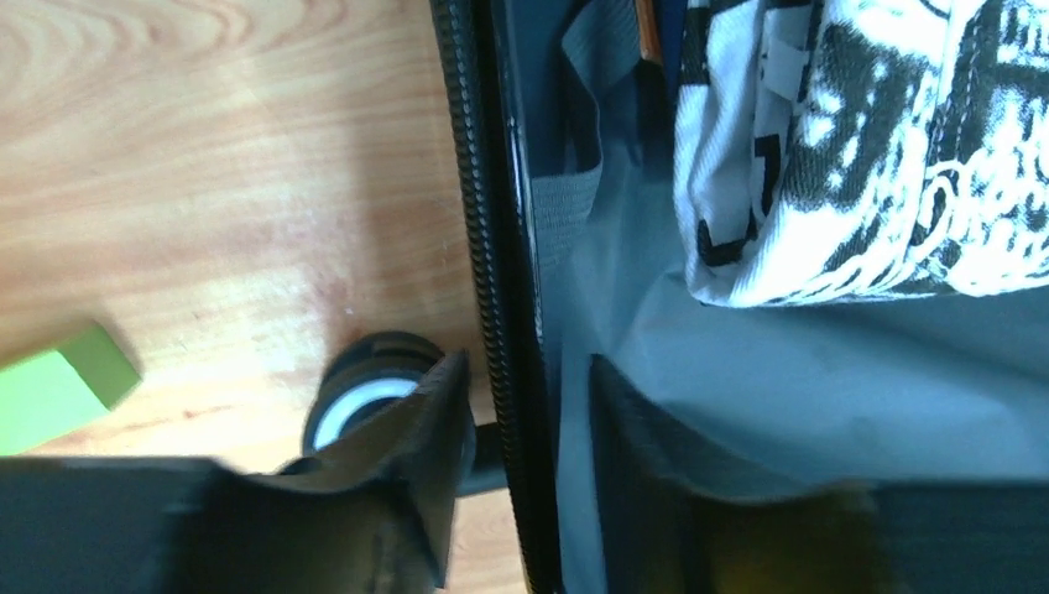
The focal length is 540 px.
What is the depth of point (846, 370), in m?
0.20
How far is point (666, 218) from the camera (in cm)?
19.4
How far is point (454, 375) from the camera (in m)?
0.12
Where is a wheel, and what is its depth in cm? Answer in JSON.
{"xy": [372, 374], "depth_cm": 16.0}
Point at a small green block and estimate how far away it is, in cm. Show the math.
Location: (63, 386)
Edge pixels: (41, 353), (76, 428)
Size in pixels = sqrt((76 - 41)**2 + (428 - 353)**2) = 83 px
Actual size ~ 2.5 cm
Depth = focal length * actual size / size in pixels = 540 * 2.5 / 83 = 16.3 cm
